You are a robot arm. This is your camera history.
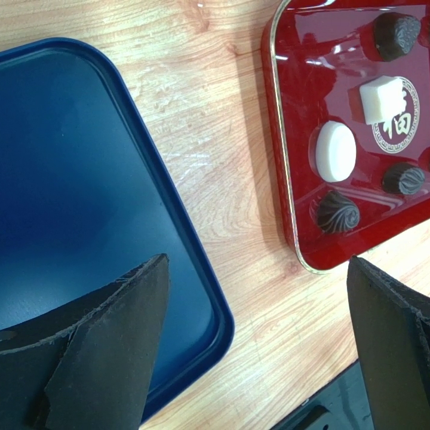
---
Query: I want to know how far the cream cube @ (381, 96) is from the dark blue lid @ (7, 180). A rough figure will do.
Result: 218 mm
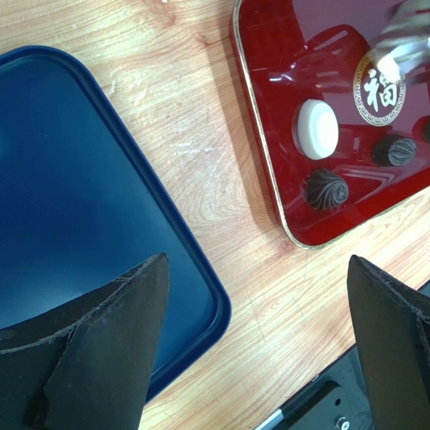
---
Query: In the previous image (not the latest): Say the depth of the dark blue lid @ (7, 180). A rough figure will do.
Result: 162 mm
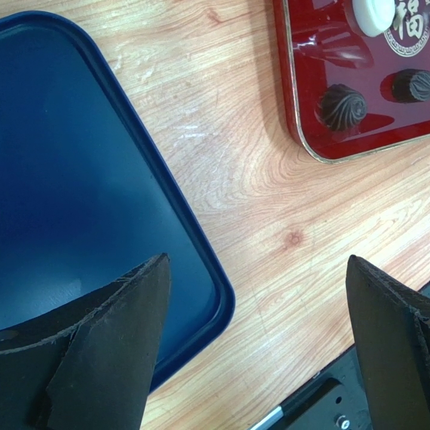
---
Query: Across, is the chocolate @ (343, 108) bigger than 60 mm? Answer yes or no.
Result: no
